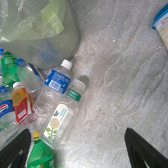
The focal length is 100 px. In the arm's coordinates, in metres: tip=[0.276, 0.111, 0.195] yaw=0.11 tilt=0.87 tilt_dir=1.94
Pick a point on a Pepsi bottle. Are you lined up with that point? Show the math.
Pepsi bottle: at (5, 111)
Where the gripper would land if lowered vertically: (97, 123)
Offset right in the picture ~ -0.262 m
Offset up in the picture ~ 0.033 m
Picture right, in the arm's axes = (cos(yaw), sin(yaw)) = (cos(0.11), sin(0.11)) = (0.994, 0.110)
Picture up, in the arm's axes = (-sin(yaw), cos(yaw)) = (-0.110, 0.994)
Move = offset right * picture right + offset up * picture up = -0.262 * (0.994, 0.110) + 0.033 * (-0.110, 0.994) = (-0.264, 0.004) m
Goal = tip + move = (0.276, 0.111) + (-0.264, 0.004) = (0.012, 0.115) m
Distance to move = sqrt((-0.264)**2 + 0.004**2) = 0.264 m
Lined up (within 0.02 m)? 0.264 >= 0.02, so no
